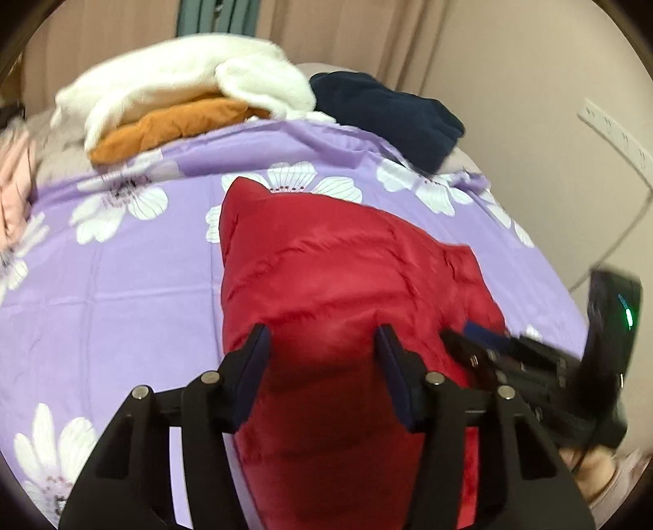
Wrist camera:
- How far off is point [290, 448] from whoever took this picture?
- 4.0 inches
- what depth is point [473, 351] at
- 5.7 inches
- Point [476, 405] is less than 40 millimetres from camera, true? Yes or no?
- No
